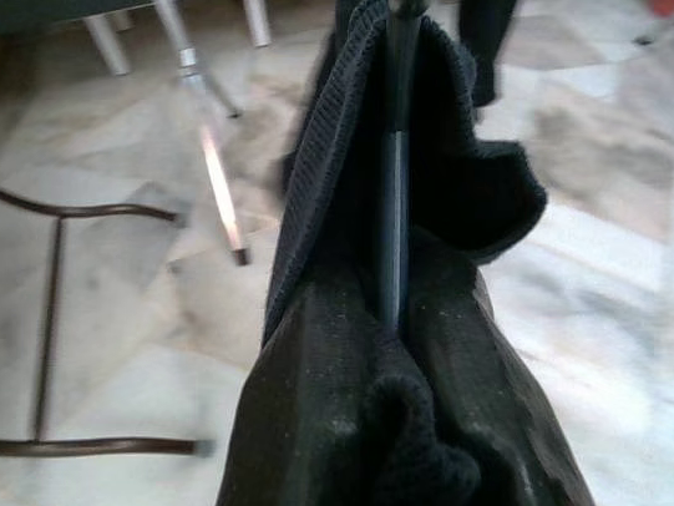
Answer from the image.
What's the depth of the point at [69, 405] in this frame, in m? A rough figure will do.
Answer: Estimated at 0.82m.
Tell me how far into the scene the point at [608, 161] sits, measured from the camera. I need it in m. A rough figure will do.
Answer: 1.02m.
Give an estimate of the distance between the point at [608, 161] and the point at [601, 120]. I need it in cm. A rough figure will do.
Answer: Just about 13cm.
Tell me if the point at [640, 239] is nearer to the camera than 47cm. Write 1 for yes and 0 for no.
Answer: 0
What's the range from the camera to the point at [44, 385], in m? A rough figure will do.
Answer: Looks like 0.81m.
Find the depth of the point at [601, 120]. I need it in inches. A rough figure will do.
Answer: Somewhere near 43in.
